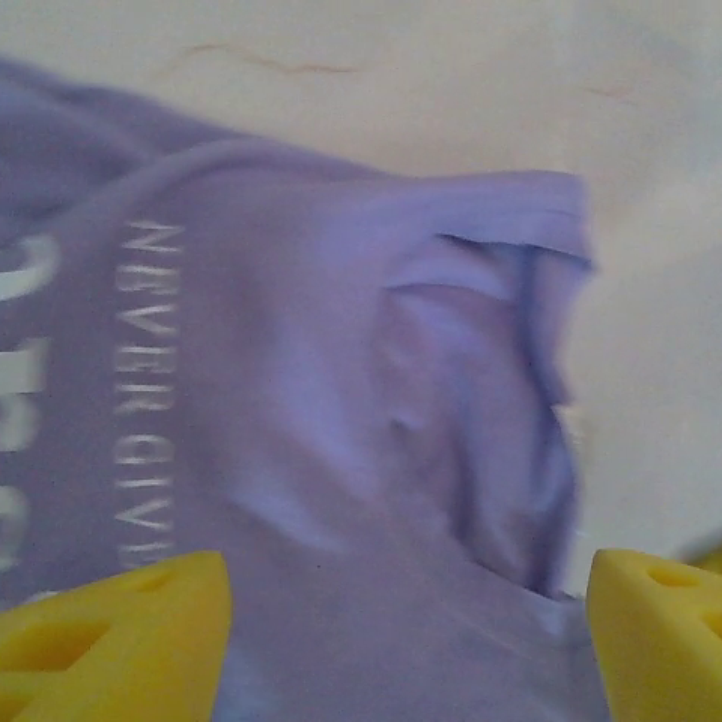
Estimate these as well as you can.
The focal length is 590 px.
I want to know the distance between the gripper fingertips and the purple cloth at pixel (343, 429). Measure in m.
=> 0.104m away.
